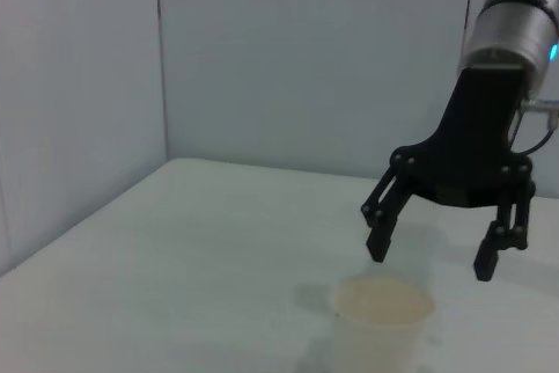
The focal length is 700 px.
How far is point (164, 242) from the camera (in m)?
0.734
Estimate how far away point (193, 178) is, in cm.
91.2
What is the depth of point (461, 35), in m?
0.823
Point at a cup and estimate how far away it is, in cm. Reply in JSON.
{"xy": [382, 312], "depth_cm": 48.2}
